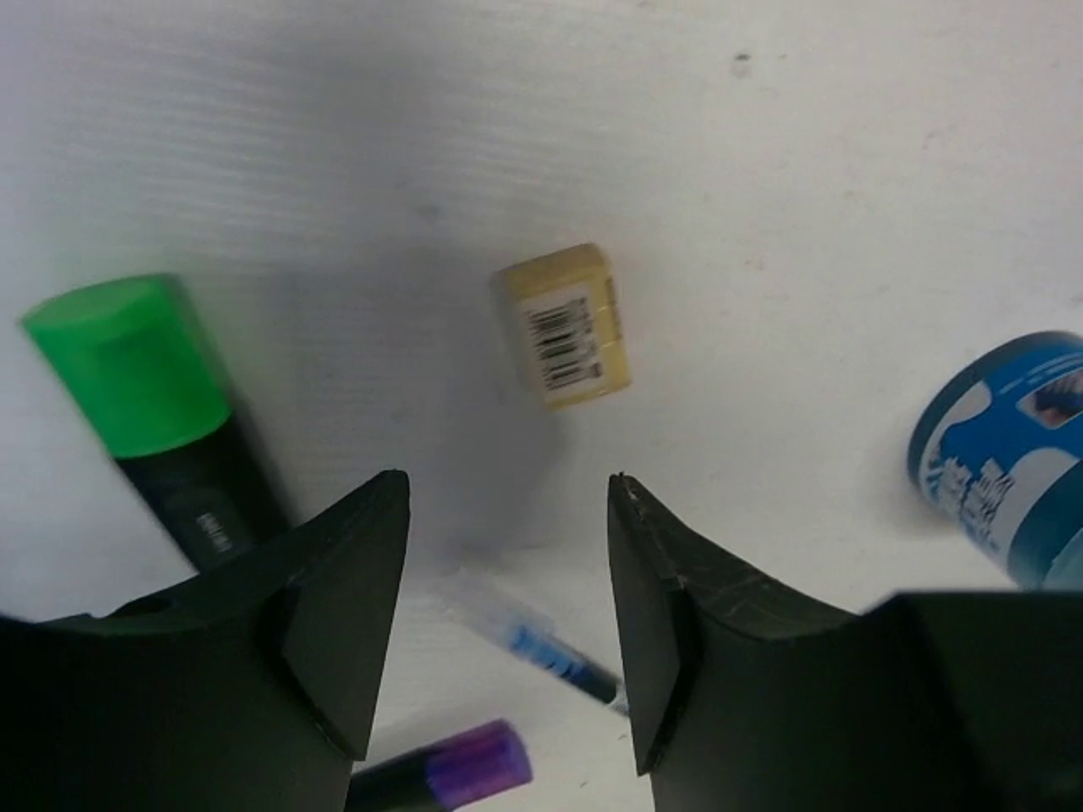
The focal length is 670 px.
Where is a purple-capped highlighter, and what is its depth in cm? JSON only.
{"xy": [476, 765], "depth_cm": 23.4}
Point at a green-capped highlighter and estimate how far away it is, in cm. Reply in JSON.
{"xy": [126, 345], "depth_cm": 12.7}
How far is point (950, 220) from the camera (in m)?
0.16
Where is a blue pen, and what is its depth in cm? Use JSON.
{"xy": [513, 626], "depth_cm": 21.1}
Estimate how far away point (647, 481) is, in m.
0.19
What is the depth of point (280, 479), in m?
0.17
